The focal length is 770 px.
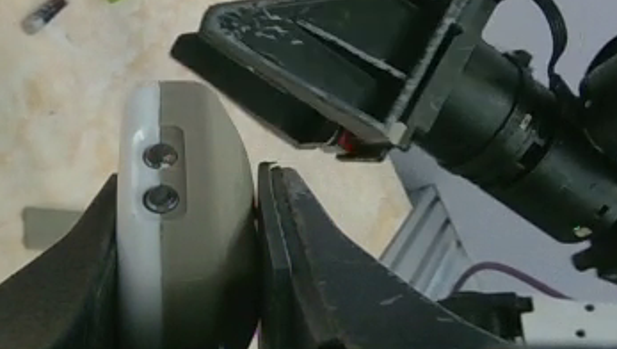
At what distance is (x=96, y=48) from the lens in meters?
0.514

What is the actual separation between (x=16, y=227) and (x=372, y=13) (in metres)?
0.242

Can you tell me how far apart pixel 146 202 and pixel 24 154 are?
0.359 meters

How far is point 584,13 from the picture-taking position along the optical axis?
2.595ft

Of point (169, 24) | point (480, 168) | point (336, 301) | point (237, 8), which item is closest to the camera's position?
point (336, 301)

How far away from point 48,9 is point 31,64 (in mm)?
42

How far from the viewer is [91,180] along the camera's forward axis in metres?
0.480

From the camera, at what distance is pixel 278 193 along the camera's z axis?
135mm

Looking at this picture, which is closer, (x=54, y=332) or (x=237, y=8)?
(x=54, y=332)

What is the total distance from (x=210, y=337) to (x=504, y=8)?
2.501 ft

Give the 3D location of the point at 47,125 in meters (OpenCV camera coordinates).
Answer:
(-0.162, -0.030, 0.460)

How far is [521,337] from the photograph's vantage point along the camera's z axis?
564mm

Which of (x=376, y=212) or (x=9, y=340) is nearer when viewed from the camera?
(x=9, y=340)

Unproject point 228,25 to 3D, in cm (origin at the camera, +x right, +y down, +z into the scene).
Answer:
(-3.1, -5.7, 28.8)

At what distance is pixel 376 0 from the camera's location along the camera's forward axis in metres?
0.304

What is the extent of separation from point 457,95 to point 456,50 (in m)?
0.029

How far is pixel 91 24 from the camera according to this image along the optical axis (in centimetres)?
51.6

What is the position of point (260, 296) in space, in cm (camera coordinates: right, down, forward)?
(-0.8, 1.8, 12.1)

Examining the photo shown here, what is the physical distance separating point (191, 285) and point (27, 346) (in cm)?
3.8

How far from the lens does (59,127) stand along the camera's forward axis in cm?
46.9

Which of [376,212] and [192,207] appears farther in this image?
[376,212]

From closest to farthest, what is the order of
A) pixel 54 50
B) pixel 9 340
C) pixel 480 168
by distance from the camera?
pixel 9 340 → pixel 480 168 → pixel 54 50

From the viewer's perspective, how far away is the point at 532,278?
3.046 ft
